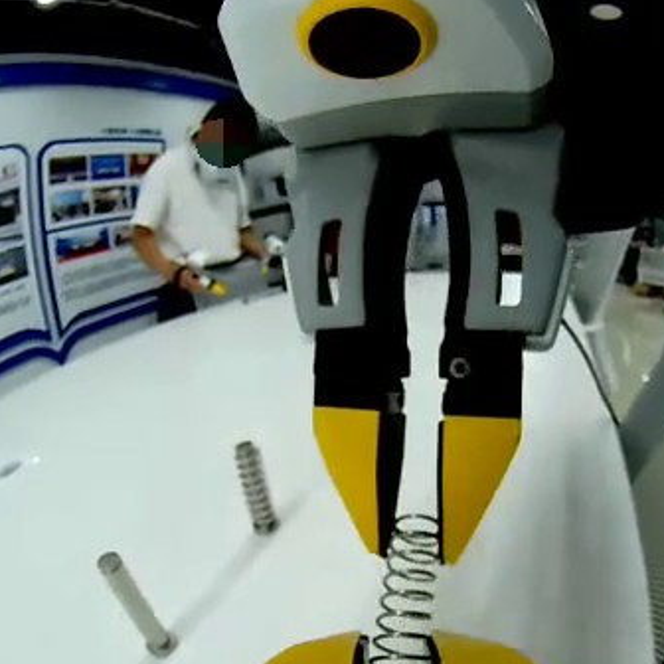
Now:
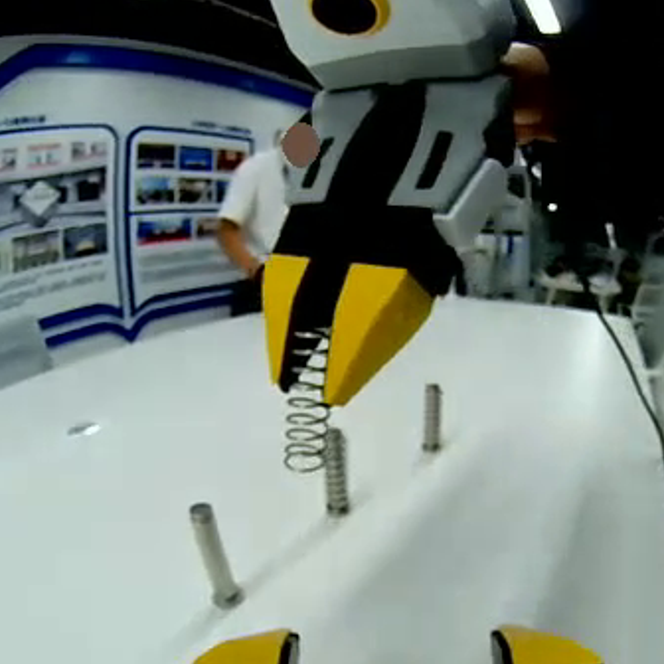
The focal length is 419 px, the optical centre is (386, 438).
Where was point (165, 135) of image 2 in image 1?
[75, 147]
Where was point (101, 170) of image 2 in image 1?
[15, 192]
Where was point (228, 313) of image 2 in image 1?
[154, 320]
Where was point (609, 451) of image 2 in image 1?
[554, 419]
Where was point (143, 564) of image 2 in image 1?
[79, 615]
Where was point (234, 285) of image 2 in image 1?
[157, 291]
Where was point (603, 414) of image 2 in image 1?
[543, 378]
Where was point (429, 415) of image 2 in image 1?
hidden
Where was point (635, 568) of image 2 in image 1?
[597, 547]
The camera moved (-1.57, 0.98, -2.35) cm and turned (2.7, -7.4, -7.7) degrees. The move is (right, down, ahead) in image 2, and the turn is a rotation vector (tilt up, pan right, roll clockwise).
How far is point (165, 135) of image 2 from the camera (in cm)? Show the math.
Match in image 1: (75, 147)
Lens distortion: too large to triangulate
Depth by eye ≈ 167.9 cm
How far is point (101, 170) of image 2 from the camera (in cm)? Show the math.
Match in image 1: (15, 192)
Lens distortion: too large to triangulate
Depth by eye ≈ 146.3 cm
